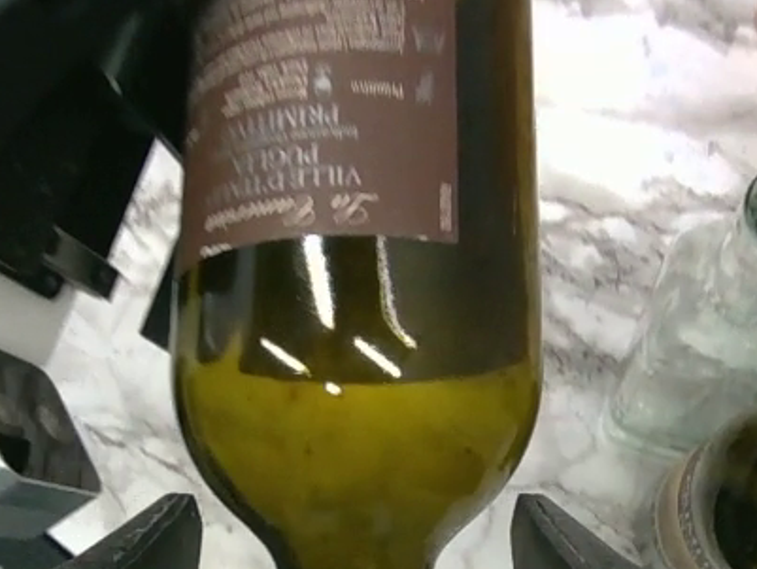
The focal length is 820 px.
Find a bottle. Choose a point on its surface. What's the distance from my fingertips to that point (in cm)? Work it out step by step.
Where the fingertips would meet: pixel (359, 510), depth ~ 14.9 cm
Bottle: pixel (357, 241), depth ~ 13.6 cm
Ahead = object depth - fingertip depth = 13.6 - 14.9 = -1.3 cm
Right of the fingertips ~ 0.0 cm
Down from the fingertips ~ -4.6 cm
Total distance = sqrt(ahead**2 + right**2 + down**2) = sqrt((-1.3)**2 + 0.0**2 + (-4.6)**2) = 4.8 cm
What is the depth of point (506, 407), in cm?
14.6
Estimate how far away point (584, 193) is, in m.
0.49
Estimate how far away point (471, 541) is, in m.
0.46
